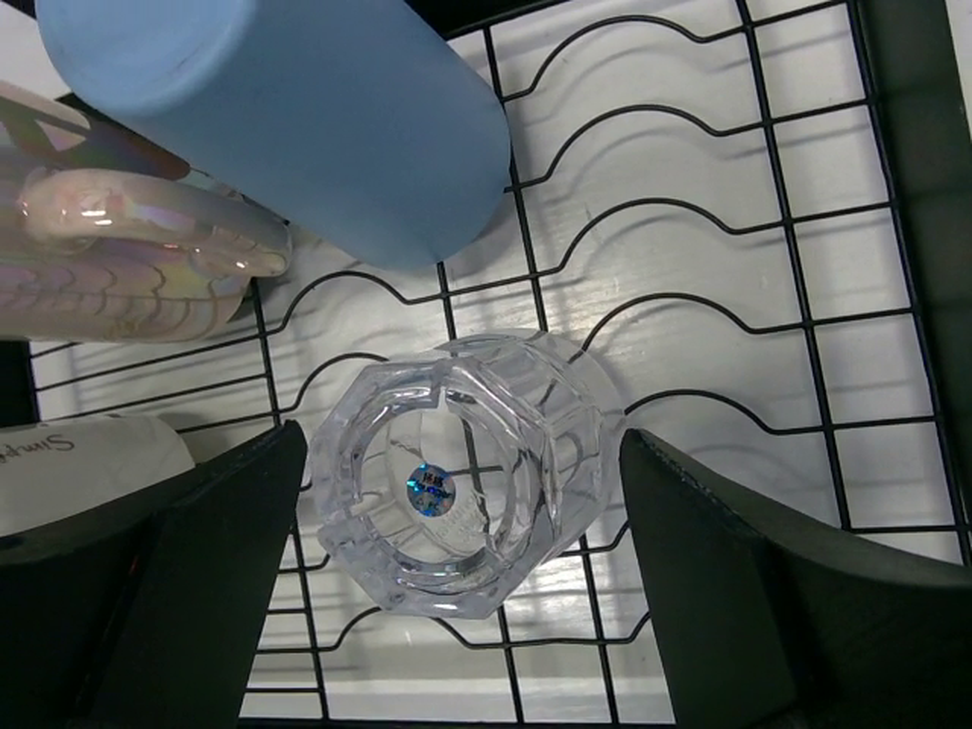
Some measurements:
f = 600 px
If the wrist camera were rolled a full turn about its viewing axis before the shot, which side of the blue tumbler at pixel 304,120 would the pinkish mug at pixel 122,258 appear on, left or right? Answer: left
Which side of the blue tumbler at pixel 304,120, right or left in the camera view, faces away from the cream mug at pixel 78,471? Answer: right
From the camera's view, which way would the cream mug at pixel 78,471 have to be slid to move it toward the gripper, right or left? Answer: right
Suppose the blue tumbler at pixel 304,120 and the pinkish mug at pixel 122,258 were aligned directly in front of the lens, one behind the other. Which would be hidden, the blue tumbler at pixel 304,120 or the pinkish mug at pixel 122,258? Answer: the pinkish mug
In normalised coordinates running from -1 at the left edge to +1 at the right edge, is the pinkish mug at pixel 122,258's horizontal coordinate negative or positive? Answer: negative
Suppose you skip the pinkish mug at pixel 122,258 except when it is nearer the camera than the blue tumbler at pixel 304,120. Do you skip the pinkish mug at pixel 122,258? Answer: yes
